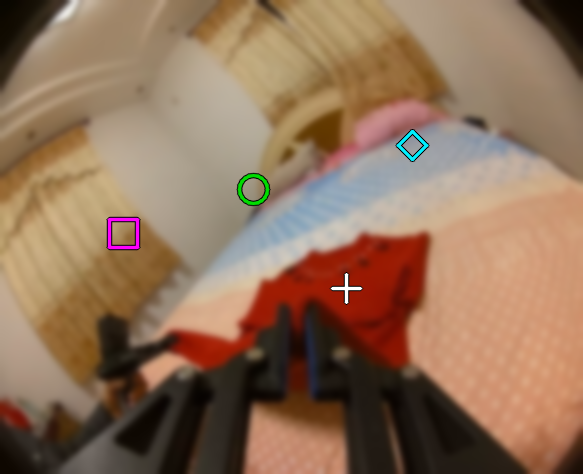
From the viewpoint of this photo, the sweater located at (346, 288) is 0.386 m away.
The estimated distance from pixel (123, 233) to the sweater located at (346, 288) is 1.971 m.
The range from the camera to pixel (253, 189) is 2.376 m.
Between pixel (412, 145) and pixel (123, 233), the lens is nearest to pixel (412, 145).
